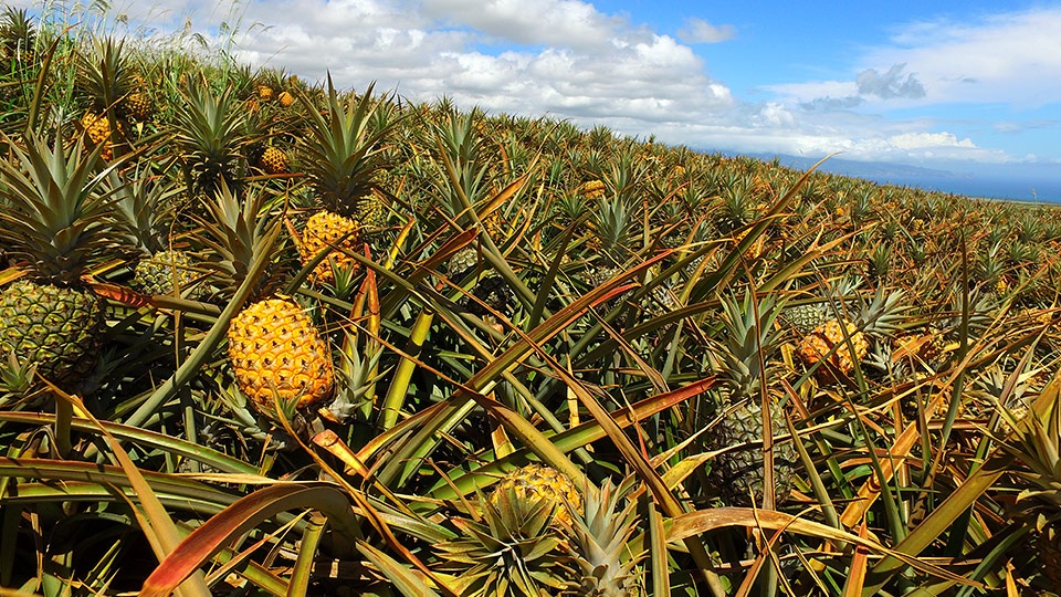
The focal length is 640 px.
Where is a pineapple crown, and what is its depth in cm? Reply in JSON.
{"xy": [344, 148], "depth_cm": 117.8}
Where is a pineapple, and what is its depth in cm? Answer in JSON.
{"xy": [268, 316], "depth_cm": 85.0}
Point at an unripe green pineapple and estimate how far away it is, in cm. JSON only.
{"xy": [749, 457], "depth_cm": 87.7}
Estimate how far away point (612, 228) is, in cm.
135.5
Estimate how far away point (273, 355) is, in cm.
82.7
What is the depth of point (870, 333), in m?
1.231
